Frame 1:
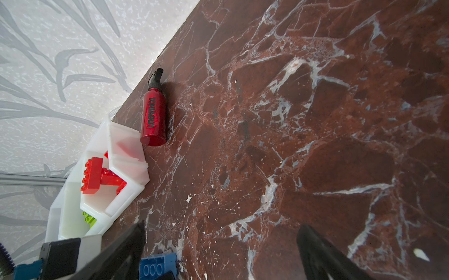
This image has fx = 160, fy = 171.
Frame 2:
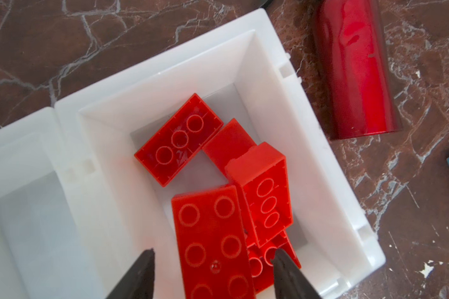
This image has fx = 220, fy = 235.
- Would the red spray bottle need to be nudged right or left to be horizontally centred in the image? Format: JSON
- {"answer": "left"}
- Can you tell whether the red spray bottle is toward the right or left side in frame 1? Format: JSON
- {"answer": "left"}
